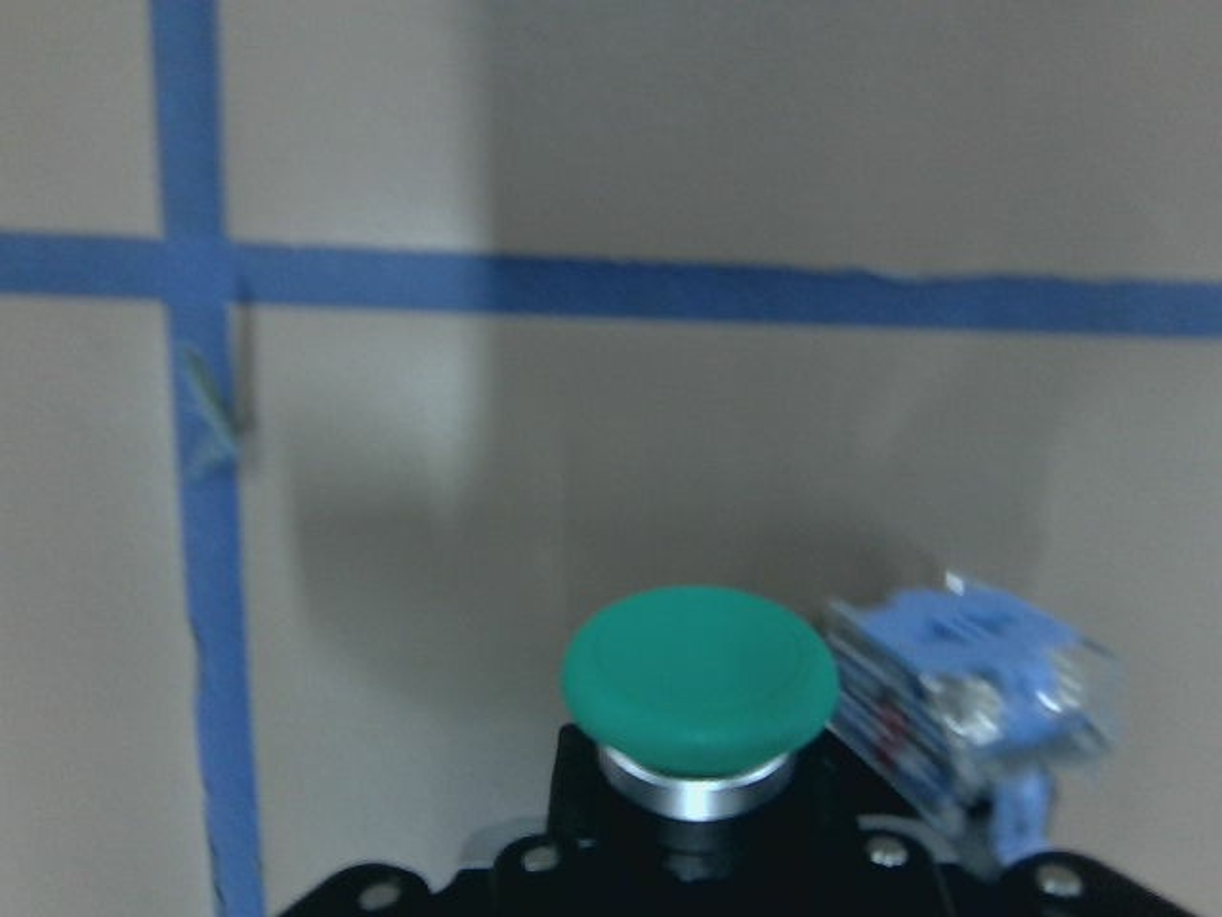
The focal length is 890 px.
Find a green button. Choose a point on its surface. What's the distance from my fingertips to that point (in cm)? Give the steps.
Where the fingertips would meet: pixel (685, 779), depth ≈ 16.0 cm
Green button: pixel (699, 679), depth ≈ 12.6 cm
Ahead = object depth - fingertip depth = 12.6 - 16.0 = -3.4 cm
Right of the fingertips ≈ -0.1 cm
Down from the fingertips ≈ -2.7 cm
Total distance = √(ahead² + right² + down²) = √((-3.4)² + (-0.1)² + (-2.7)²) = 4.3 cm
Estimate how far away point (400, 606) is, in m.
0.178
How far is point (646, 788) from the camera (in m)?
0.120
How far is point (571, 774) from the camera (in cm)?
13.9
